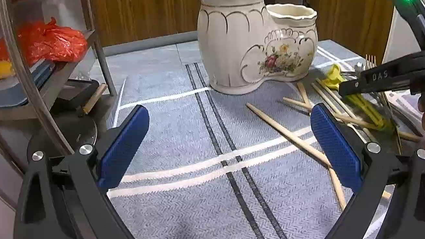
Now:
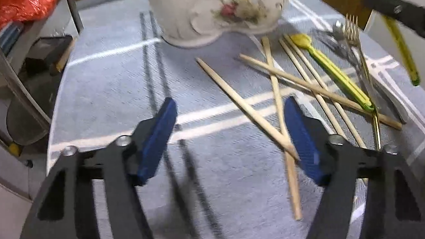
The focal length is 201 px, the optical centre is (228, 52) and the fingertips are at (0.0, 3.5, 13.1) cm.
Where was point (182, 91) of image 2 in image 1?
[238, 130]
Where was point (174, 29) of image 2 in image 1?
[226, 78]
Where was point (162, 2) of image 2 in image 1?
[217, 56]
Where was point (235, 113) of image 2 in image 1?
[284, 144]
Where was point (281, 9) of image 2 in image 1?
[311, 57]
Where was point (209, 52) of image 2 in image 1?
[255, 97]
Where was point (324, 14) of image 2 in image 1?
[346, 58]
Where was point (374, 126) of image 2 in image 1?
[396, 143]
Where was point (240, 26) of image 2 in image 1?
[278, 75]
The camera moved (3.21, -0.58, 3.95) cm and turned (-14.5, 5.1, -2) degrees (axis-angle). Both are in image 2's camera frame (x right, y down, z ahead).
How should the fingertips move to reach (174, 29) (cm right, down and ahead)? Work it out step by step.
Same point in image 1: (226, 78)
Lens distortion: small
Corrected for the turn = (226, 78) rotated by (14.5, -5.1, 2) degrees = (208, 26)
Parallax in x = 208 − 174 = 34 px
Pixels from centre = 208 − 228 = -20 px
Depth = (focal length × move right − pixels from centre × move ahead) ÷ parallax = (201 × 3.21 − (-20) × 3.95) ÷ 34 = (645.21 − (-79)) ÷ 34 = 724.21 ÷ 34 = 21.3 cm
Right of the camera ≈ -5.9 cm
Down from the camera ≈ -2.5 cm
From the fingertips = (right, down, depth) − fingertips = (-5.9, -2.5, 21.3) − (0.0, 3.5, 13.1) = (-5.9, -6.0, 8.2) cm
Would closing now pinch that exact spot? no
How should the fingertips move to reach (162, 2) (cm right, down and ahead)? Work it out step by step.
Same point in image 1: (217, 56)
Lens distortion: too large to triangulate
Estimated depth ≈ 18.3 cm
Right of the camera ≈ -6.3 cm
Down from the camera ≈ -4.8 cm
From the fingertips = (right, down, depth) − fingertips = (-6.3, -4.8, 18.3) − (0.0, 3.5, 13.1) = (-6.3, -8.3, 5.2) cm
Would closing now pinch that exact spot? no
